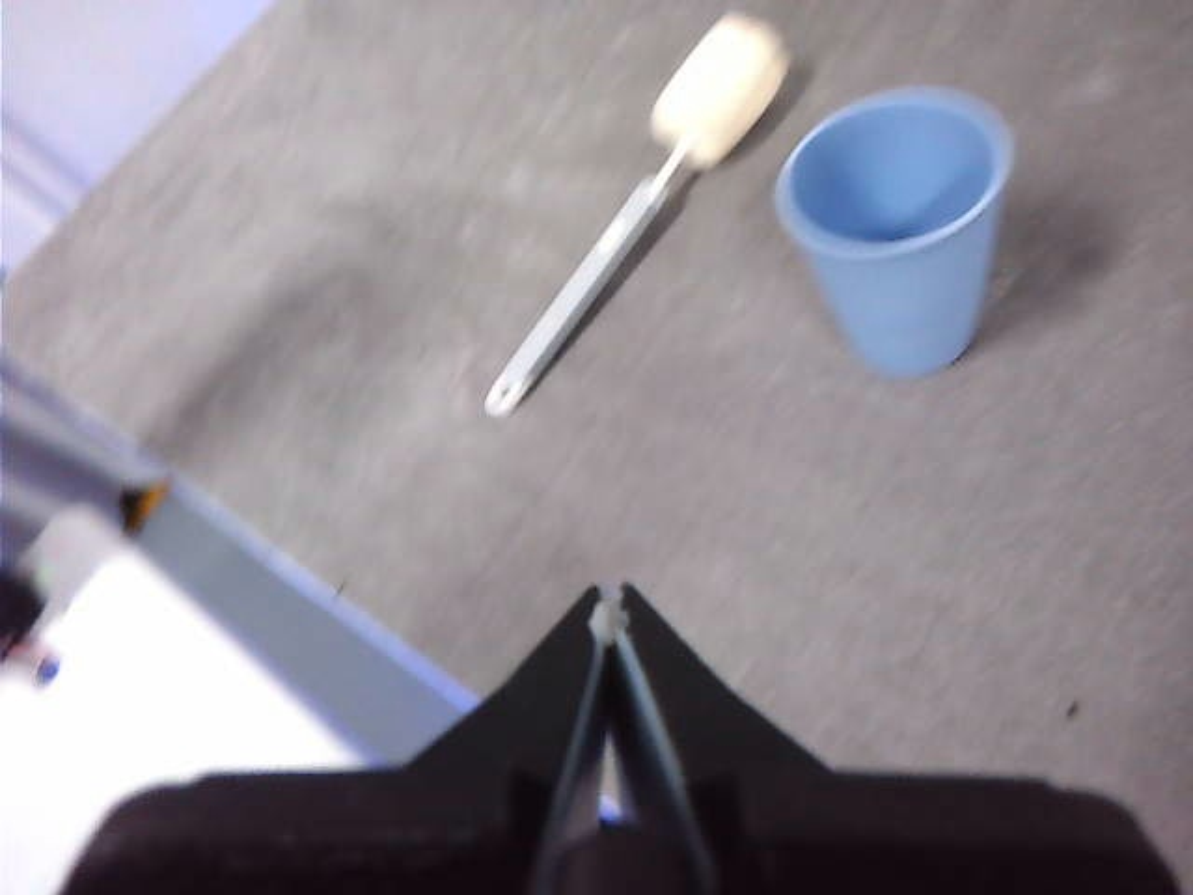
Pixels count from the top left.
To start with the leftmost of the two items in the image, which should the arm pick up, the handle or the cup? the handle
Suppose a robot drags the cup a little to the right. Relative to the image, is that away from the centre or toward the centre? away from the centre
